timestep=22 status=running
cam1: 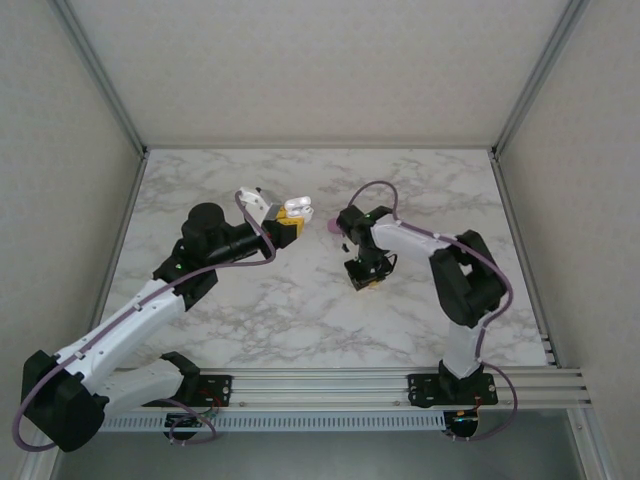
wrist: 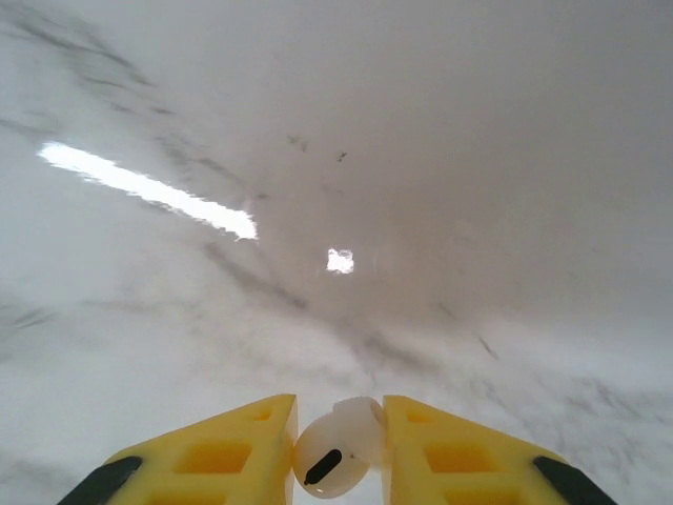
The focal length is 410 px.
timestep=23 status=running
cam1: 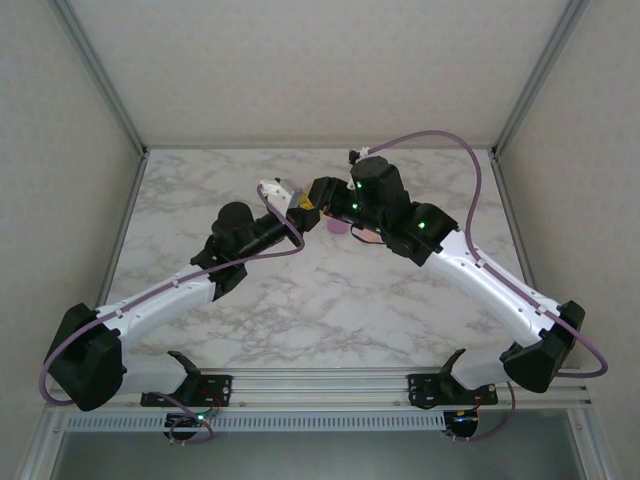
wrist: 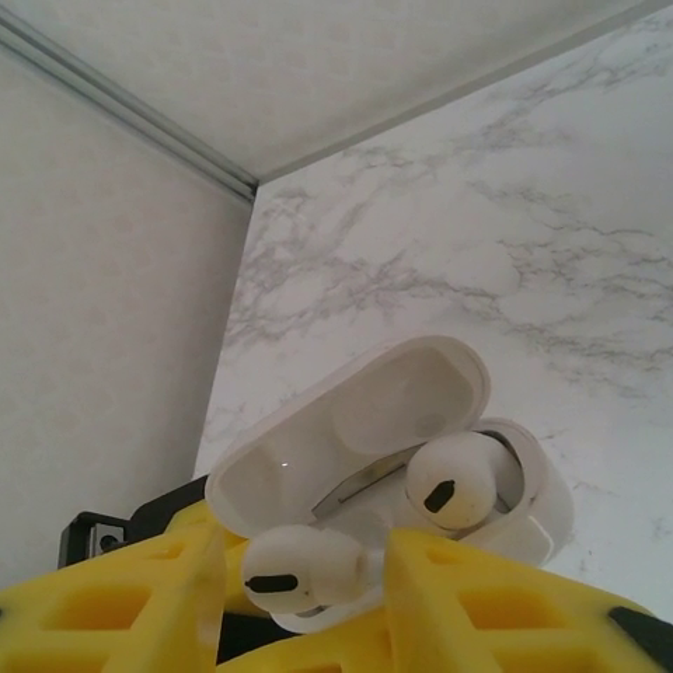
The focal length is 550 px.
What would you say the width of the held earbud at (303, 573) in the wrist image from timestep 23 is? 1.5 centimeters.
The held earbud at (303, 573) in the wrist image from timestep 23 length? 2.2 centimeters.
